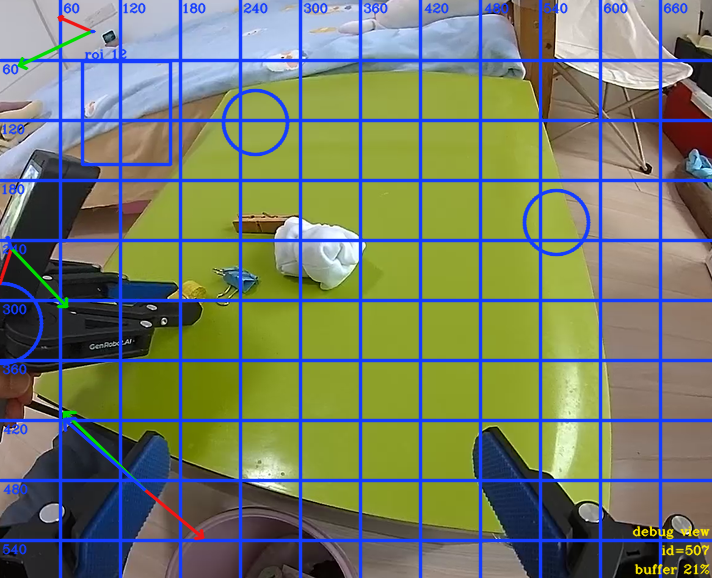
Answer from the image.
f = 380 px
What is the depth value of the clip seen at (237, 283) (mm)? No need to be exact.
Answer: 269 mm
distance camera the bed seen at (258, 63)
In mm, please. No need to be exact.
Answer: 588 mm
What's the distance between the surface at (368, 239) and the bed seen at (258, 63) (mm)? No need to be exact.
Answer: 516 mm
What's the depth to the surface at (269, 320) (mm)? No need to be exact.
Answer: 252 mm
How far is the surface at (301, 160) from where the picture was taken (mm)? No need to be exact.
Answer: 380 mm
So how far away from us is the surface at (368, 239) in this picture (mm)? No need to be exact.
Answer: 291 mm
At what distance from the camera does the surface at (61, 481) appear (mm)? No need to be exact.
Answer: 251 mm
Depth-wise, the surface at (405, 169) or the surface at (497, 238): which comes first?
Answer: The surface at (497, 238)
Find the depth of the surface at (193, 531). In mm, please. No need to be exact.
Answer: 304 mm
